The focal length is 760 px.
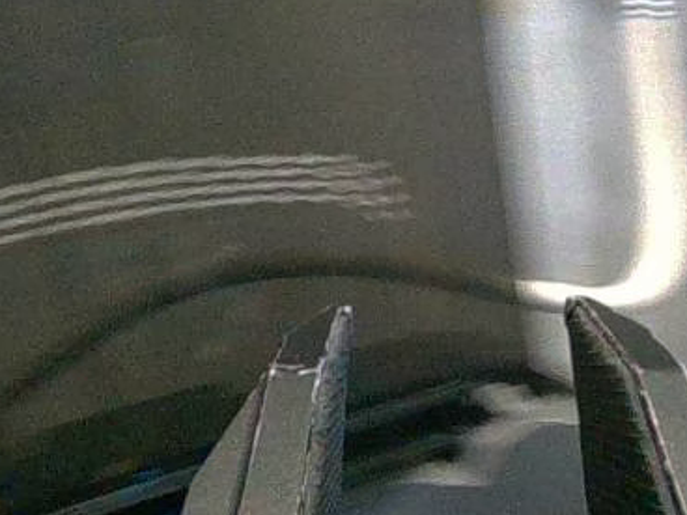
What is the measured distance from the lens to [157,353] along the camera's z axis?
1.119 feet

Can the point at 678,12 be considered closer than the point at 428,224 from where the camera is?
No

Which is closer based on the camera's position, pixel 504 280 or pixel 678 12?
pixel 504 280

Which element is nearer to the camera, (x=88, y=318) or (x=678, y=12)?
(x=88, y=318)

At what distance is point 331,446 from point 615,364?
3.4 centimetres

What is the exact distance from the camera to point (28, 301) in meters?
0.312

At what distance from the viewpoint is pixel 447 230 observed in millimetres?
393

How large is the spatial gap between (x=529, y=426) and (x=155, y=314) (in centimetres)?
19.1

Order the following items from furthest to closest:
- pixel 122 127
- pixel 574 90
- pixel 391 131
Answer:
pixel 574 90 > pixel 391 131 > pixel 122 127

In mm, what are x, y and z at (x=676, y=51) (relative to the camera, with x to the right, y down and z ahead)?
(300, -186, 668)

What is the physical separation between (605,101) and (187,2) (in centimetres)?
44.4

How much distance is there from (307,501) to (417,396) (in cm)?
32.5

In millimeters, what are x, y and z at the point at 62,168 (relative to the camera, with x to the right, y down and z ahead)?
(-112, -36, 305)

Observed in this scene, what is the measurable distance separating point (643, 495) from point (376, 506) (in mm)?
301

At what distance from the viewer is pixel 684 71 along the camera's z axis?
66.7 cm

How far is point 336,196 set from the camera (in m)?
0.363

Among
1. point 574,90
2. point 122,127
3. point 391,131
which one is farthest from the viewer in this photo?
point 574,90

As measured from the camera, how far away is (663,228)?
53.4 centimetres

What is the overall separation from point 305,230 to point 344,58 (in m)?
0.082

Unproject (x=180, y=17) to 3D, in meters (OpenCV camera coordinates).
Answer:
(-0.067, -0.099, 0.311)

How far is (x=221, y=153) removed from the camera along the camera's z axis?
1.092 ft

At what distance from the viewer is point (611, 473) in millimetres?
86

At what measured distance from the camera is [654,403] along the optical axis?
0.080 meters
